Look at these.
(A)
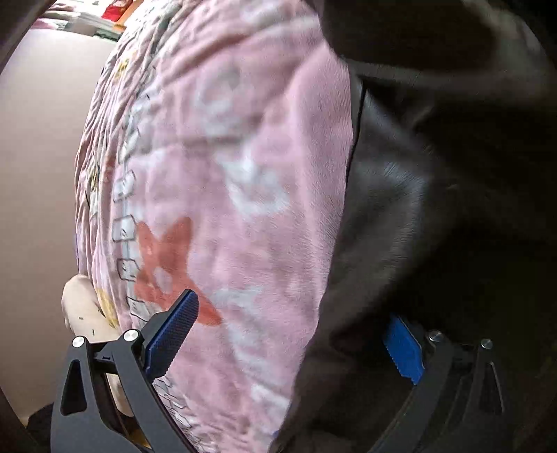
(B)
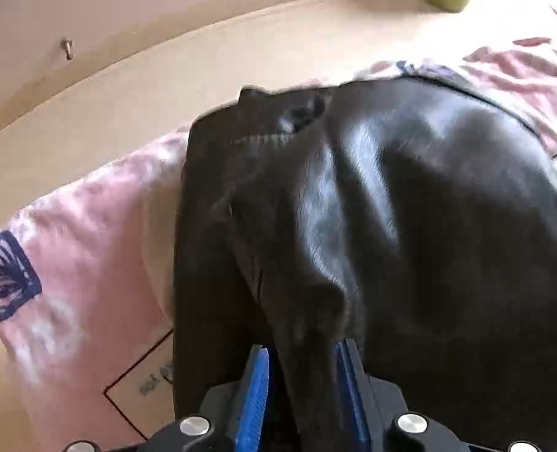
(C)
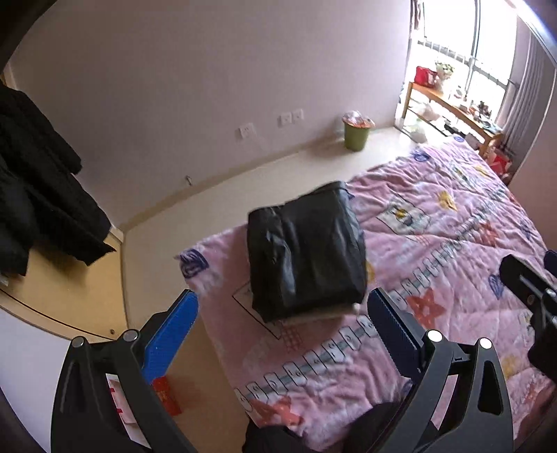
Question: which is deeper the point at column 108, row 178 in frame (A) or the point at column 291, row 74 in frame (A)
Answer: point at column 108, row 178 in frame (A)

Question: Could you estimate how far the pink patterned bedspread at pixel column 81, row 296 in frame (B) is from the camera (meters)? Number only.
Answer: 0.320

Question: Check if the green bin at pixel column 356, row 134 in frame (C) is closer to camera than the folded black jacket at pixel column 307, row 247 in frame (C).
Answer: nope

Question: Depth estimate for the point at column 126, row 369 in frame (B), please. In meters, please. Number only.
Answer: 0.298

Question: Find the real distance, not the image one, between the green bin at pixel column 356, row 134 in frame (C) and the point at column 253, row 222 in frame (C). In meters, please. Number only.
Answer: 1.236

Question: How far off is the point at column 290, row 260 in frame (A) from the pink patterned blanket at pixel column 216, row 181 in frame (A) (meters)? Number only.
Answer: 0.084

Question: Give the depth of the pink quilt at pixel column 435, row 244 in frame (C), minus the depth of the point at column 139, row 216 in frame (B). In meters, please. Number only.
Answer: 0.265

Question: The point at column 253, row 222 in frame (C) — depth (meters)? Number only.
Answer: 0.655

